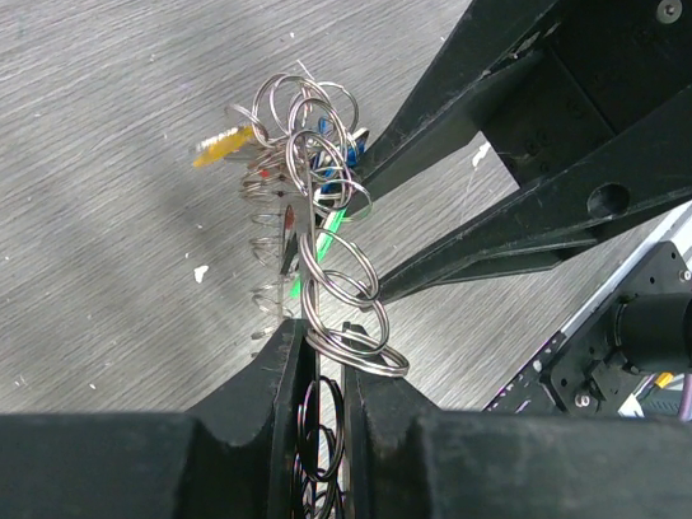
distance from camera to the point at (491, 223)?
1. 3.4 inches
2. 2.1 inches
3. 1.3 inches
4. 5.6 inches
4.
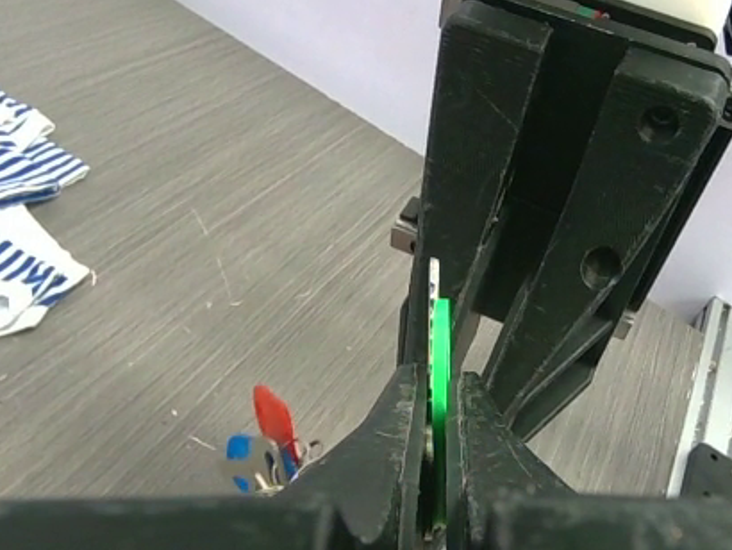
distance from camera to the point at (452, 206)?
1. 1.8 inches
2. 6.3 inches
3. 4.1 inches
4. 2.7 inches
2.
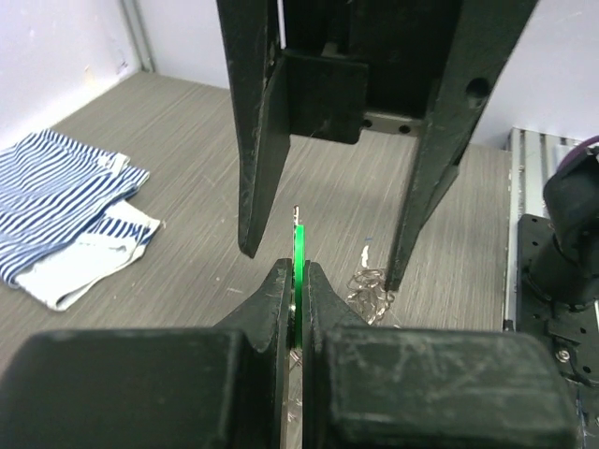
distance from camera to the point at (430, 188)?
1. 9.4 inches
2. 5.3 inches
2.
